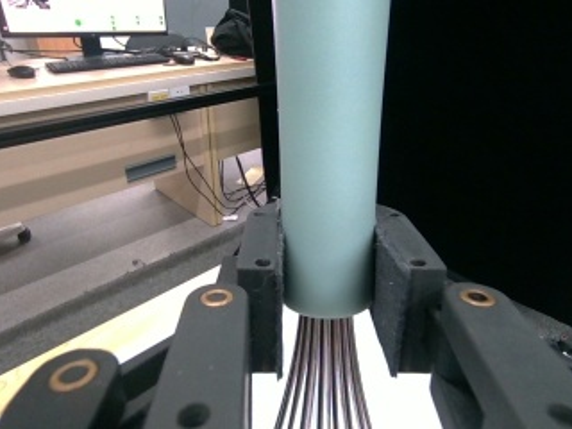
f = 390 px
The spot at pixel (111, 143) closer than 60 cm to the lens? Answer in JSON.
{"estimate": false}
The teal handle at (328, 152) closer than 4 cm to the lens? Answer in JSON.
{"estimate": false}
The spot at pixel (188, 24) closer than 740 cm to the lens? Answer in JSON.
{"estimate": true}
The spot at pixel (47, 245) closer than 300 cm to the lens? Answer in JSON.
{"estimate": true}
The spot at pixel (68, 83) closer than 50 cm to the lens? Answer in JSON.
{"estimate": false}
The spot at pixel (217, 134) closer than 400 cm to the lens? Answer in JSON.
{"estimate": true}
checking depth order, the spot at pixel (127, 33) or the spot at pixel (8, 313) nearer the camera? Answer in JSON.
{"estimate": "spot at pixel (8, 313)"}
